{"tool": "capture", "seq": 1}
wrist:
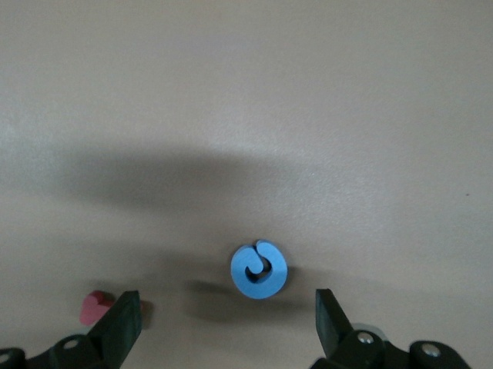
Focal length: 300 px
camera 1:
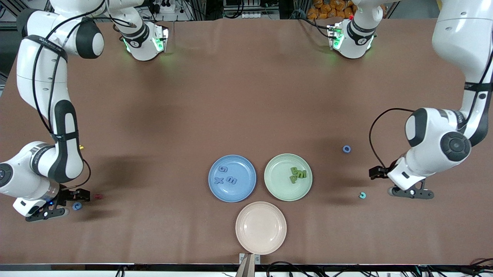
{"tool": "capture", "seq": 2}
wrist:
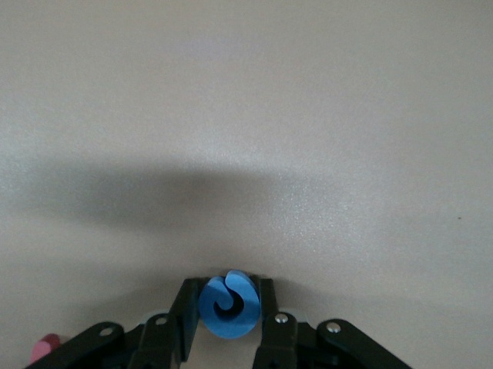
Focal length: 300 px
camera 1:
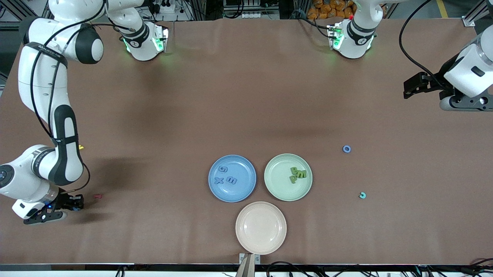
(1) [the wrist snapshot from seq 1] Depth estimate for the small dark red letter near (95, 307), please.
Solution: 6.5 inches
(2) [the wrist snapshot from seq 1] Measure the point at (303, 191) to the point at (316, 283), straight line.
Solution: 2.2 inches
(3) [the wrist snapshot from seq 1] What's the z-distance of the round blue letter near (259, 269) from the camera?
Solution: 6.6 inches
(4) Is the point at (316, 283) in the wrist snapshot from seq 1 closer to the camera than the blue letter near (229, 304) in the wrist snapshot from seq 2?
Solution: No
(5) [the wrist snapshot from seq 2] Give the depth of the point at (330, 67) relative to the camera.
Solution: 6.5 inches
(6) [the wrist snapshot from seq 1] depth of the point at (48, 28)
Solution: 6.6 inches
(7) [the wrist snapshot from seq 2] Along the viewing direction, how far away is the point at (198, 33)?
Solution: 6.4 inches
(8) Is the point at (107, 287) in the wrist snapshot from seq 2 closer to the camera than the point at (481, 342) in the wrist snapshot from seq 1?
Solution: Yes
